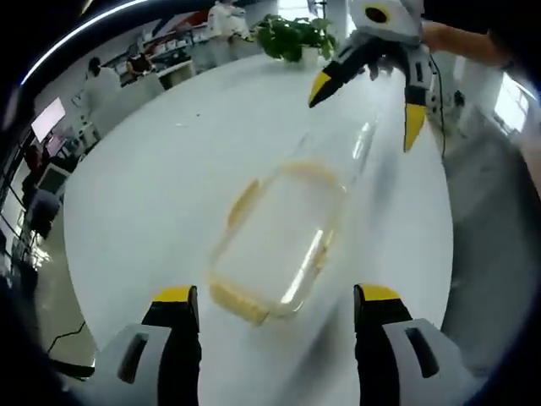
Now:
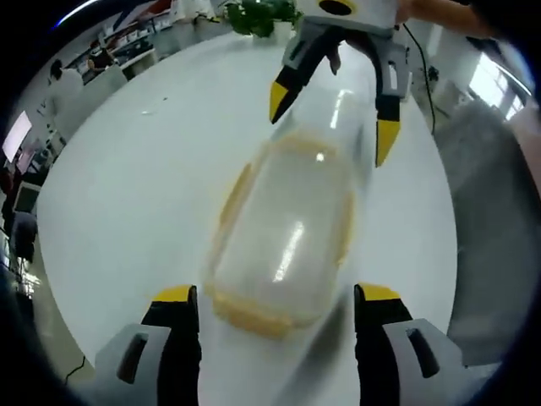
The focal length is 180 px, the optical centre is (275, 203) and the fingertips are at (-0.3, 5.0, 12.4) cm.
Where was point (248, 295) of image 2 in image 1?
[239, 283]
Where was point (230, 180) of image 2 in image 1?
[241, 194]
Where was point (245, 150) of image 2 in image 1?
[263, 166]
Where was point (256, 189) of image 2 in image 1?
[262, 204]
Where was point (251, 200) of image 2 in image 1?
[256, 213]
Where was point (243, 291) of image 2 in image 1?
[236, 279]
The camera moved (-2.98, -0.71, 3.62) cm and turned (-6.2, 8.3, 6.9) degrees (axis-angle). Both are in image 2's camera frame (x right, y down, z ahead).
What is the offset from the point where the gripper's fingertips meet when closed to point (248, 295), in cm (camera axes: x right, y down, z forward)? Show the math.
Match in image 1: (239, 283)
Lens distortion: small
Without the rotation = (239, 283) rotated by (6.2, -8.3, -6.9) degrees = (222, 268)
Disparity in y = 268 − 295 = -27 px
Pixels from centre = 268 − 203 = 65 px
Depth = (focal length × move down − pixels from centre × move ahead) ÷ disparity = (180 × (-0.71) − 65 × 3.62) ÷ (-27) = (-127.8 − 235.3) ÷ (-27) = -363.1 ÷ (-27) = 13.4 cm
Right of the camera ≈ -2.3 cm
Down from the camera ≈ 7.7 cm
Offset = (right, down, depth) − fingertips = (-2.3, 7.7, 13.4) − (-0.3, 5.0, 12.4) = (-2.0, 2.7, 1.0) cm
Between the fingers? no
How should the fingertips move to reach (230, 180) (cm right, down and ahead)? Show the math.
Match in image 1: (241, 194)
Lens distortion: too large to triangulate
Estimated depth ≈ 19.1 cm
Right of the camera ≈ -5.0 cm
Down from the camera ≈ -2.4 cm
Offset = (right, down, depth) − fingertips = (-5.0, -2.4, 19.1) − (-0.3, 5.0, 12.4) = (-4.7, -7.4, 6.7) cm
Between the fingers? no
